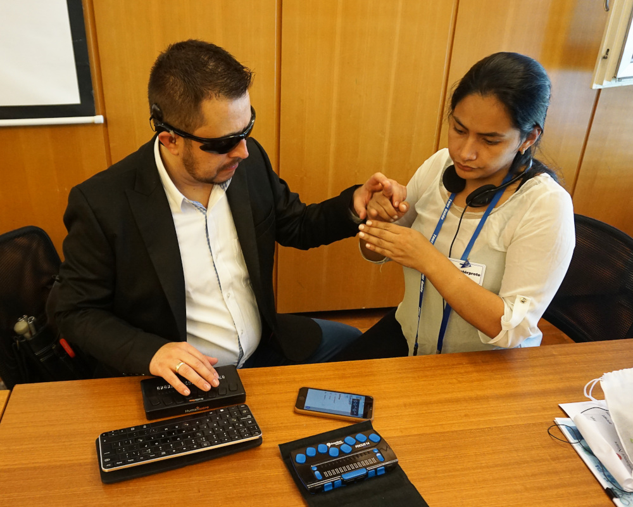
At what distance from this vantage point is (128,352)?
1.13m

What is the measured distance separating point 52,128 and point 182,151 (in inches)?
50.6

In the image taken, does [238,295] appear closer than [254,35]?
Yes

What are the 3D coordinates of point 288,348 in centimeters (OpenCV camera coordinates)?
(-9, 31, 160)

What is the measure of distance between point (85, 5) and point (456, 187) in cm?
172

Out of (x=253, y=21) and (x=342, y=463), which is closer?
(x=342, y=463)

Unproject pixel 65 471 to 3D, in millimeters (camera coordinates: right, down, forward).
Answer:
(-461, 399, 898)

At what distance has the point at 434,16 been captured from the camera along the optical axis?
238 cm

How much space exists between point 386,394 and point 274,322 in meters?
0.53

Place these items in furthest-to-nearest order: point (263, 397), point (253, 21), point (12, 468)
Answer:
point (253, 21) > point (263, 397) > point (12, 468)

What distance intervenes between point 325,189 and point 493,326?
1488 mm

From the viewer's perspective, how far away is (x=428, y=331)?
61.4 inches

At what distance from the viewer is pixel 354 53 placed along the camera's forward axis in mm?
2379

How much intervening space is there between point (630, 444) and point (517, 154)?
2.56 feet

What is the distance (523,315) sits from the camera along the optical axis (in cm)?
125

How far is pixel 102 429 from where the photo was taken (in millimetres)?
991

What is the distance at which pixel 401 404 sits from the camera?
110cm

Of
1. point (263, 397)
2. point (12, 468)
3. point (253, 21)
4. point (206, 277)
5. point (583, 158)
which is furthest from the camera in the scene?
point (583, 158)

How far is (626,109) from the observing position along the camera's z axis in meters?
2.78

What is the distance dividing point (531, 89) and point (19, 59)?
1990mm

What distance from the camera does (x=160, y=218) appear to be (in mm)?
1293

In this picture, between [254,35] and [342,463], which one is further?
[254,35]

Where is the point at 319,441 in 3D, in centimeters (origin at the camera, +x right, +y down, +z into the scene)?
(1, 37, 97)
